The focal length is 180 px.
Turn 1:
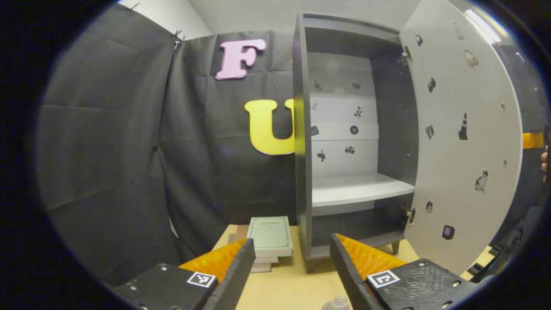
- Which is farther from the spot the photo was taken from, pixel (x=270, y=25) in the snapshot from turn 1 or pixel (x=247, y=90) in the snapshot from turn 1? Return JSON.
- {"answer": "pixel (x=270, y=25) in the snapshot from turn 1"}
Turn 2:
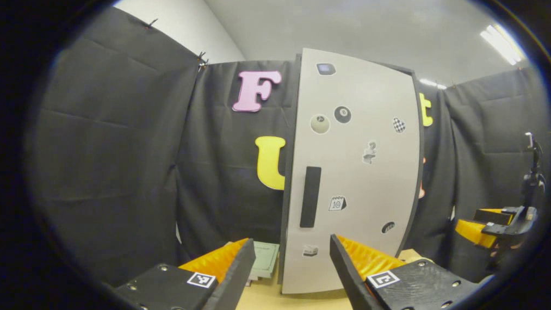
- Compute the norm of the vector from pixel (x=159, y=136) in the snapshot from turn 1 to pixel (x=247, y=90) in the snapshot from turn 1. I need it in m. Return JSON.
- {"answer_m": 0.589}
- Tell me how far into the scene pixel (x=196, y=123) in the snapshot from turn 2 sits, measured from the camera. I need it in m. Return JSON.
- {"answer_m": 1.028}
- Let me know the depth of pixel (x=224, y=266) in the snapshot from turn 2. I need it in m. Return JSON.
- {"answer_m": 0.094}
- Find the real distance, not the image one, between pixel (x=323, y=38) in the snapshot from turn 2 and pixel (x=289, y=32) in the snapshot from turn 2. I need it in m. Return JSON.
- {"answer_m": 0.510}
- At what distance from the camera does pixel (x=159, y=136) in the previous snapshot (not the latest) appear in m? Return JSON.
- {"answer_m": 0.839}
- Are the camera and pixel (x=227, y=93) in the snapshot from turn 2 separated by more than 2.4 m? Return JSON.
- {"answer": false}
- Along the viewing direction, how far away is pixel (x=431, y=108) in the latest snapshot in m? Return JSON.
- {"answer_m": 0.769}
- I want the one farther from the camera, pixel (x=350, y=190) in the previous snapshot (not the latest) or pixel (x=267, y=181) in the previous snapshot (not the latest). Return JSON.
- {"answer": "pixel (x=267, y=181) in the previous snapshot (not the latest)"}
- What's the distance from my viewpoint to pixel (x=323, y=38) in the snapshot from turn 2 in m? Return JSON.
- {"answer_m": 1.969}
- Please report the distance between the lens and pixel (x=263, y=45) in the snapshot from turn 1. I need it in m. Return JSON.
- {"answer_m": 0.891}
